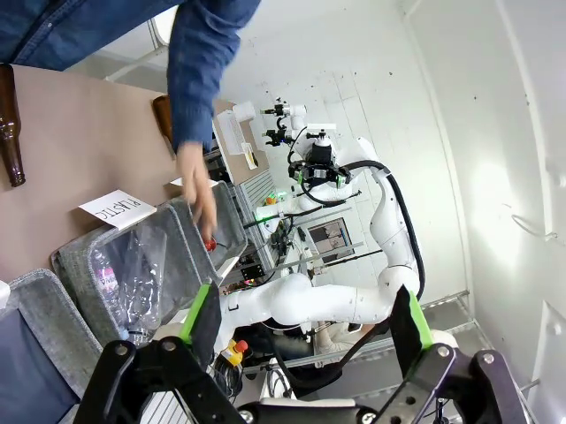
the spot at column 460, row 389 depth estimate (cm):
8.5
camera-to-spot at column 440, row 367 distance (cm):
8.3
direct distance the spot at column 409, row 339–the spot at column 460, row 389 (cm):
3.0
